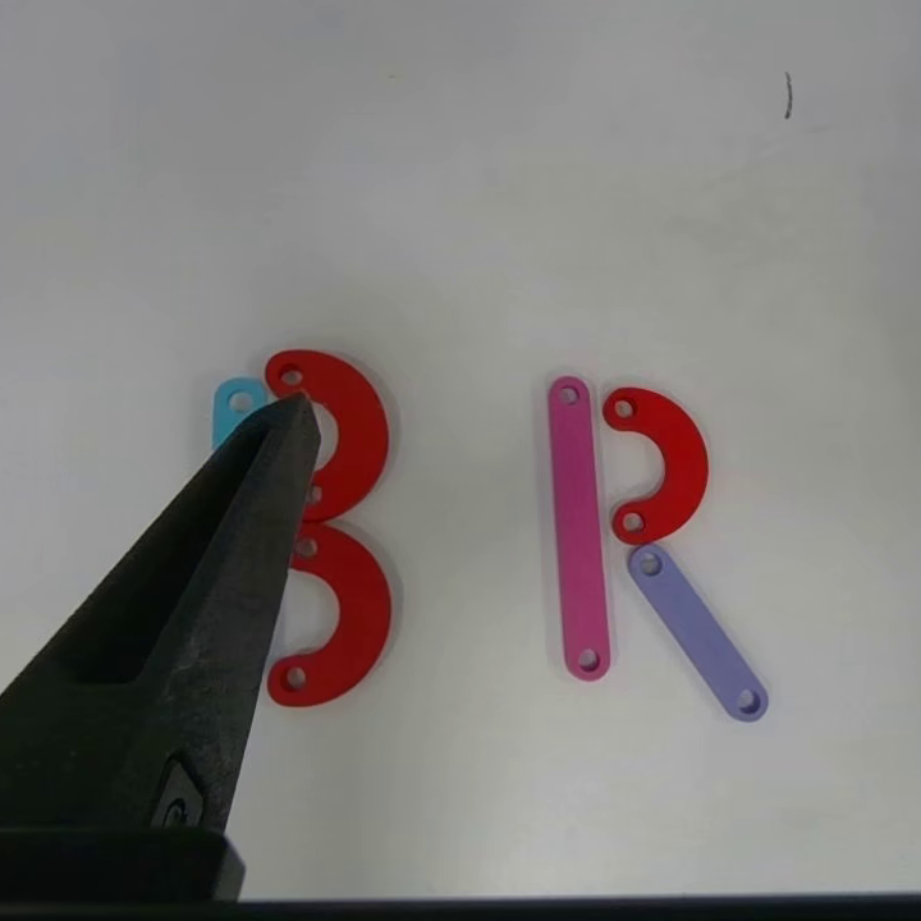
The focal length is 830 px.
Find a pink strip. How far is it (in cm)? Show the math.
Position in the image: (586, 644)
Edge pixels: (569, 376), (588, 680)
Span in pixels = √((588 − 569)² + (680 − 376)²) = 305 px
Physical span ≈ 13.0 cm
Depth = focal length × physical span / span in pixels = 830 × 13.0 / 305 = 35.4 cm
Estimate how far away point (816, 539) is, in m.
0.37
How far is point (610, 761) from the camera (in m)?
0.34
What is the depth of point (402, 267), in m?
0.37
